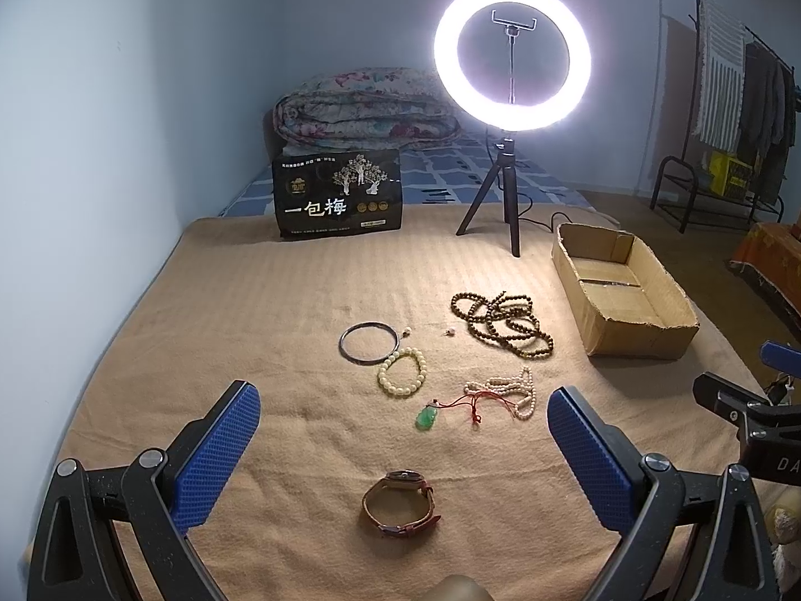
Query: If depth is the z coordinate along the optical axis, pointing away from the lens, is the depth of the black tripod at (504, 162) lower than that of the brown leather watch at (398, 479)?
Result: no
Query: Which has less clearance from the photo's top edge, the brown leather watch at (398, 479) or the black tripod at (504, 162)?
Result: the black tripod
